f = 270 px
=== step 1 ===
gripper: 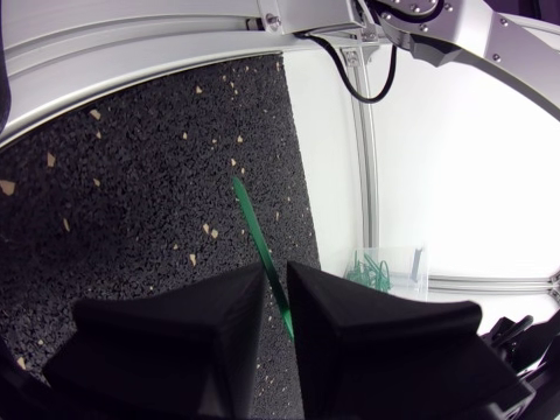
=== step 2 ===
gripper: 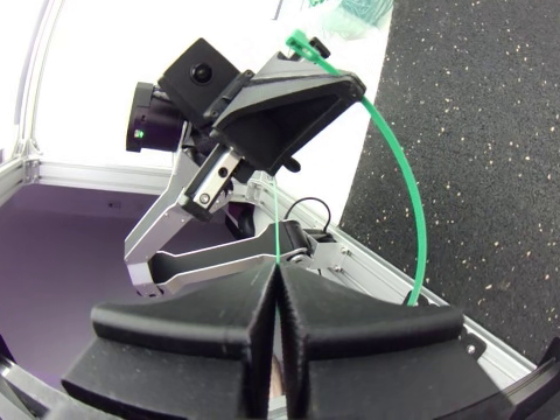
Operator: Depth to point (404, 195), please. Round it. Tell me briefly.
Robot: The scene depth at point (404, 195) is 41 centimetres.
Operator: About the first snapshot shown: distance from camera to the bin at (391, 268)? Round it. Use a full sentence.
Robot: From the lens, the bin at (391, 268) is about 52 centimetres away.
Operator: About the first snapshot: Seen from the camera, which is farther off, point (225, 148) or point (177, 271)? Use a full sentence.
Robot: Of point (225, 148) and point (177, 271), the one sitting further away is point (225, 148).
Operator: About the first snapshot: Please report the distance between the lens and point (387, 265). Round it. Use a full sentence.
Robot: As far as I can tell, point (387, 265) is 53 centimetres from the camera.
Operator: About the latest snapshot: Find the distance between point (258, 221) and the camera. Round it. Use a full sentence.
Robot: As far as I can tell, point (258, 221) is 88 centimetres from the camera.
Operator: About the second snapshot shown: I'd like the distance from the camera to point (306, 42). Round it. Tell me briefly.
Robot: The depth of point (306, 42) is 9 centimetres.
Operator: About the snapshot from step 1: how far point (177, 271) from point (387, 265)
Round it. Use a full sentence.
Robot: The vector from point (177, 271) to point (387, 265) has a length of 49 centimetres.
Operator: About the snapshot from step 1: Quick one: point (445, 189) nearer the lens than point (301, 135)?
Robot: no
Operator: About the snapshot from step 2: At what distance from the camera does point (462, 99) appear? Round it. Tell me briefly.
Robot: Point (462, 99) is at a depth of 31 centimetres.
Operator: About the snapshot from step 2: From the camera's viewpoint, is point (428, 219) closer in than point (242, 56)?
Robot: yes
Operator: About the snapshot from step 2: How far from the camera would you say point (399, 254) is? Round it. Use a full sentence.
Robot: As far as I can tell, point (399, 254) is 41 centimetres from the camera.
